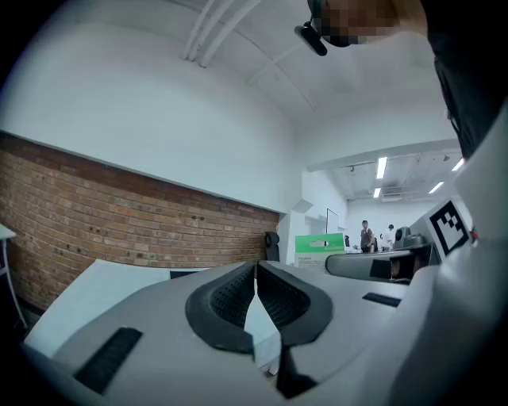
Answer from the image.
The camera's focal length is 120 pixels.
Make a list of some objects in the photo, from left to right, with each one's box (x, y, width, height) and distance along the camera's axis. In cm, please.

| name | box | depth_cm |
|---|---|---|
| black office chair | [265, 232, 14, 30] | 116.5 |
| green and white box | [295, 233, 50, 39] | 15.1 |

